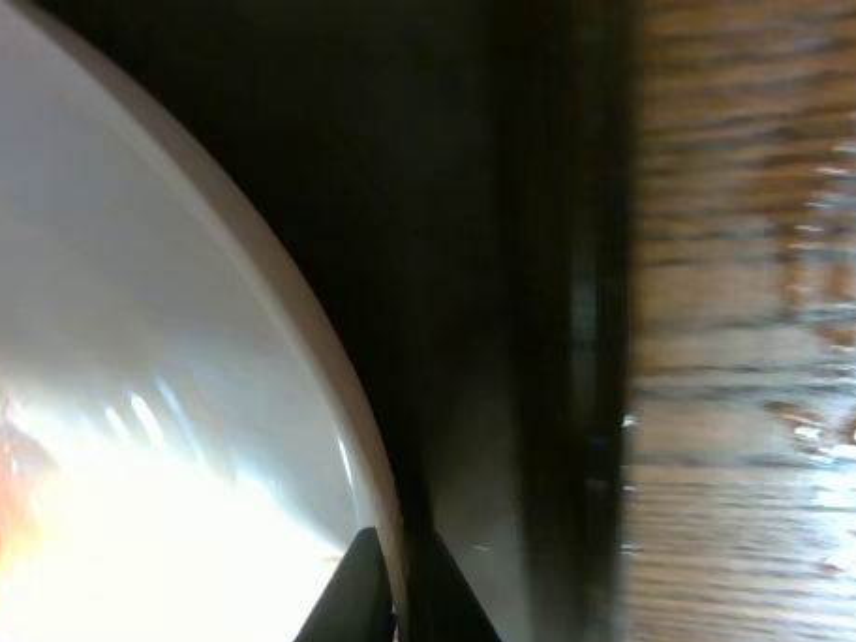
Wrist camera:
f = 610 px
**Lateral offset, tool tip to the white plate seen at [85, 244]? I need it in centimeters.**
My estimate is 5.0 cm left.

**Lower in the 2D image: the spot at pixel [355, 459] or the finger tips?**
The finger tips are lower in the 2D image.

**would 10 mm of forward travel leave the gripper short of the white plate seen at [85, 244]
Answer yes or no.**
yes

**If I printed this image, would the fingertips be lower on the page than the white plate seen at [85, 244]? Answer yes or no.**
Yes.

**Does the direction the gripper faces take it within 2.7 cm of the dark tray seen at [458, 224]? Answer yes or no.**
no

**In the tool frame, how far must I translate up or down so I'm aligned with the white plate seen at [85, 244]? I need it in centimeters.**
It's 4.4 cm up in the gripper's frame.

